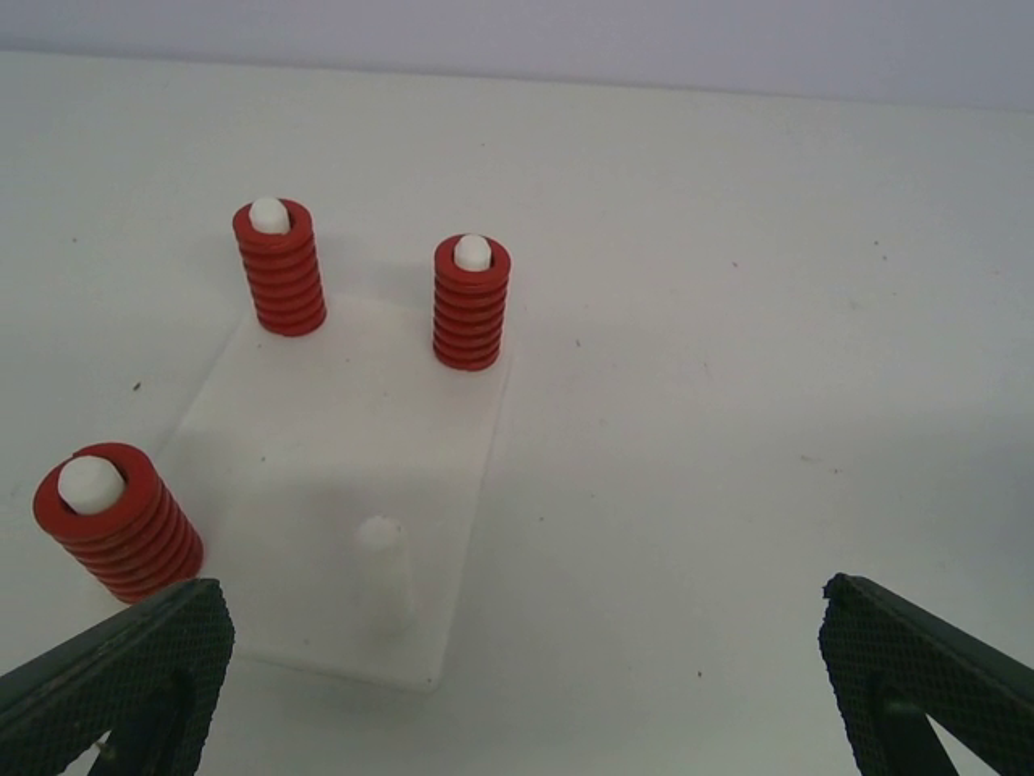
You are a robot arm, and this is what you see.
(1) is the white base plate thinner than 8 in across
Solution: Yes.
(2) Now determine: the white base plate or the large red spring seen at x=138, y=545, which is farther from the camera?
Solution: The white base plate.
